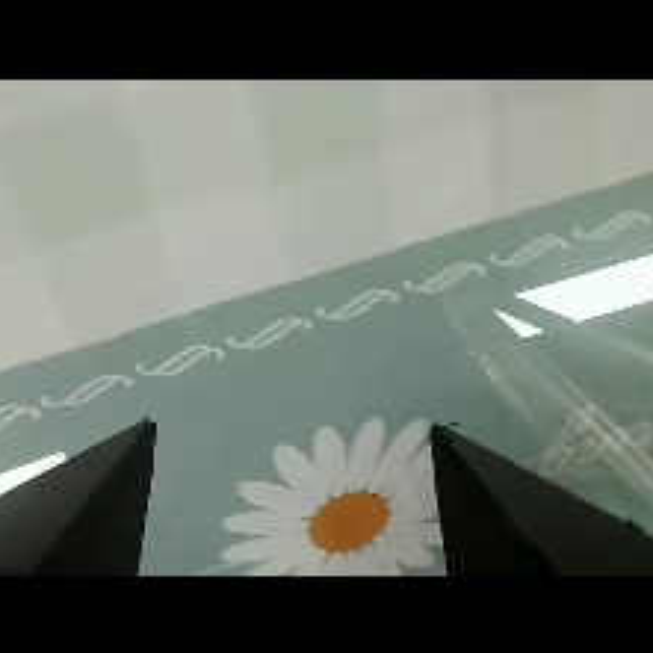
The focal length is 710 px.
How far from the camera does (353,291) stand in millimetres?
267

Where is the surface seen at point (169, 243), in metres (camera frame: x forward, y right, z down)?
(0.239, -0.053, -0.028)

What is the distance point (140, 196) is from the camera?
22.9 centimetres

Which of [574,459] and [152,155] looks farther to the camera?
[574,459]

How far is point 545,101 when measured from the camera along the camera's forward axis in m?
0.250

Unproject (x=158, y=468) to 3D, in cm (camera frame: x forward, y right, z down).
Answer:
(28.3, -6.8, 5.7)

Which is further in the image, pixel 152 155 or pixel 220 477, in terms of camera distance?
pixel 220 477

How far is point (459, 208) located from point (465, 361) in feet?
0.226

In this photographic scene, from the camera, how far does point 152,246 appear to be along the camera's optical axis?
238mm

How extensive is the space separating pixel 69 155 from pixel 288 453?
14.7cm

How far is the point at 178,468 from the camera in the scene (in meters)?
0.285

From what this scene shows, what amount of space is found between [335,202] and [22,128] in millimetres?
102

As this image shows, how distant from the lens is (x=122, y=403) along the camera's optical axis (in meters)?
0.264

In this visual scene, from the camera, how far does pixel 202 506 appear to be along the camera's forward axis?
0.978ft

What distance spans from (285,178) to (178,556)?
0.570 feet

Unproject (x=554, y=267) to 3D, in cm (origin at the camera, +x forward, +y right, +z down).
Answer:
(28.7, 9.1, -2.4)

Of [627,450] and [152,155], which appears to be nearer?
[152,155]

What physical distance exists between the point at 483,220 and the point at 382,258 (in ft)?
0.132

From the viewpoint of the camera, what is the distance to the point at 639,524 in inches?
15.20

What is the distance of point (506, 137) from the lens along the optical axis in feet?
0.829

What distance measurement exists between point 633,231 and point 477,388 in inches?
3.49
